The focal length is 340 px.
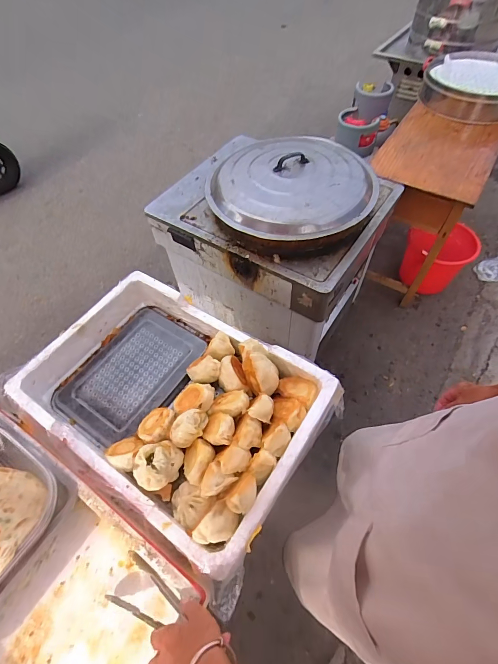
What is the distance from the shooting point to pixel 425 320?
1798mm

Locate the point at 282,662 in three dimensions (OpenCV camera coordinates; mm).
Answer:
(106, 1040, 1057)

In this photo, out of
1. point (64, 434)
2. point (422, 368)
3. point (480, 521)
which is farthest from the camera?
point (422, 368)

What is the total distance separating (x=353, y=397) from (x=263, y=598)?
0.867 m

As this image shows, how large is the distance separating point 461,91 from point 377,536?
2016 mm

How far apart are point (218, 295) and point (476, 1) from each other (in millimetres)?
2175

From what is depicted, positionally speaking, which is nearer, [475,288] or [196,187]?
[196,187]

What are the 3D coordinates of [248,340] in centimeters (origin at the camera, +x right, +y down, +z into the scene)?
(-0.1, 2.0, 74.3)

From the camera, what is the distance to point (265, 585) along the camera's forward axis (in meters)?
1.155

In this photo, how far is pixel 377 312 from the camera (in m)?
1.792

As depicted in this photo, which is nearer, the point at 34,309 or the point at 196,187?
the point at 196,187

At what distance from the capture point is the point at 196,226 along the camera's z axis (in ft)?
3.857

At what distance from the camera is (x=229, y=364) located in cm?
73.3

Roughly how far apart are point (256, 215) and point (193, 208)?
32.2cm

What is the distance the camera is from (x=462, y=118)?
159.0 centimetres

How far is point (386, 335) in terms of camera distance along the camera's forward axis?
167.5cm

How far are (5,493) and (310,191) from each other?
42.05 inches

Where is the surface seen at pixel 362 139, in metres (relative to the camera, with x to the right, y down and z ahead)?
(0.538, -0.911, 1.592)

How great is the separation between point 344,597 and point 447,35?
272.2cm

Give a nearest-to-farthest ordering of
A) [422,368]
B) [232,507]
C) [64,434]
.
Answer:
[232,507], [64,434], [422,368]

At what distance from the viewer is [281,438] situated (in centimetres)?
62.0

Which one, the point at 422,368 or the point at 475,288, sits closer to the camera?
the point at 422,368

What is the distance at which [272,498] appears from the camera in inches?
22.70
